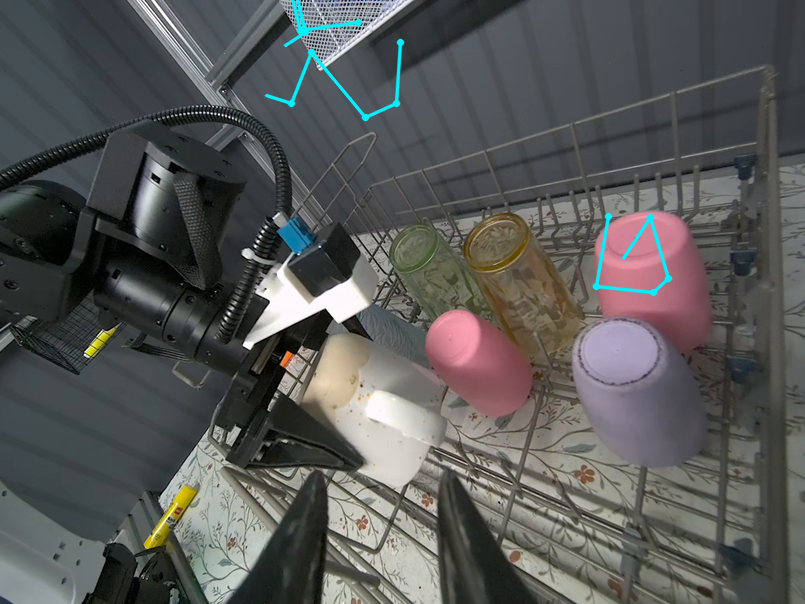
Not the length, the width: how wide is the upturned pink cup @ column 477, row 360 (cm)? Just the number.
6.9
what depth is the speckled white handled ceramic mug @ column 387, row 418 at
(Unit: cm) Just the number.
20.7
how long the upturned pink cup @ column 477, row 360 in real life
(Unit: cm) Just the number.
12.0
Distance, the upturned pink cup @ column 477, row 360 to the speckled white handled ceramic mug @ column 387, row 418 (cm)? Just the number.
12.3
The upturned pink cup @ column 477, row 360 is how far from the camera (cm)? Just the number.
29.8
